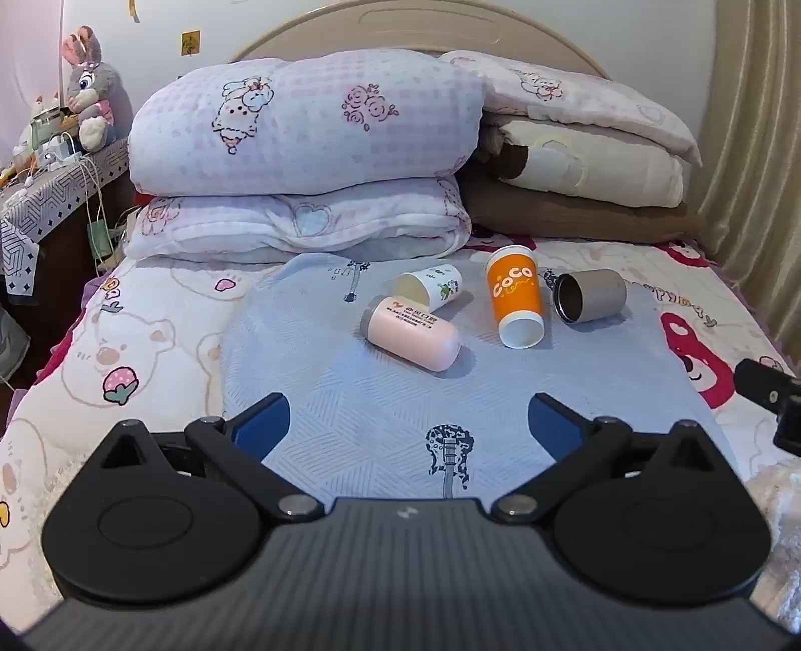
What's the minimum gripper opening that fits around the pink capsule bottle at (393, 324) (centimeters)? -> Edge to edge, the pink capsule bottle at (393, 324) spans 6.0 cm.
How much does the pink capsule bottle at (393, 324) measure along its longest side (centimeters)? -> Lengthwise, the pink capsule bottle at (393, 324) comes in at around 12.2 cm.
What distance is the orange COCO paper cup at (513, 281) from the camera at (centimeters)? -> Looking through the camera, the orange COCO paper cup at (513, 281) is about 49.2 cm away.
